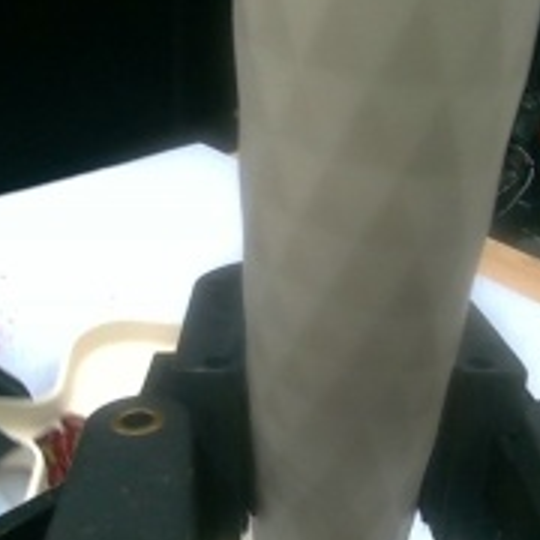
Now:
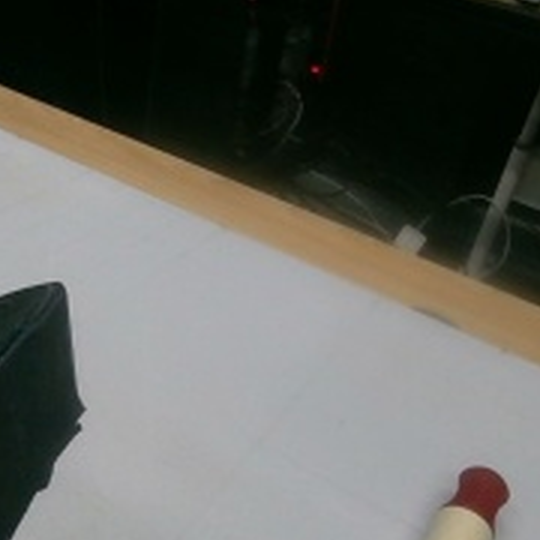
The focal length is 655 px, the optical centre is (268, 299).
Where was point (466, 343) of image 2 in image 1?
out of view
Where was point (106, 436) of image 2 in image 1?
hidden
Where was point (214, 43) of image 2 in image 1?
hidden
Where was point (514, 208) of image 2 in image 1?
out of view
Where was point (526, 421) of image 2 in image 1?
out of view
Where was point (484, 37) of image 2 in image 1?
out of view
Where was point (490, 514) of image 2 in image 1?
out of view
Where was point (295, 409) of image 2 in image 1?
out of view
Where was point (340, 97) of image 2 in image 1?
out of view
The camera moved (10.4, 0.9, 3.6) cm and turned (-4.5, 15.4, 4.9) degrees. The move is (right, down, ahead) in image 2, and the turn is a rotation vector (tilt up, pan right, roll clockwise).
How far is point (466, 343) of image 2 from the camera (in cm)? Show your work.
Match in image 1: out of view, so can't triangulate
Depth by eye ~ 38.6 cm
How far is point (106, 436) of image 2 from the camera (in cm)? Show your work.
Match in image 1: hidden, so can't triangulate
Depth by eye ~ 29.2 cm
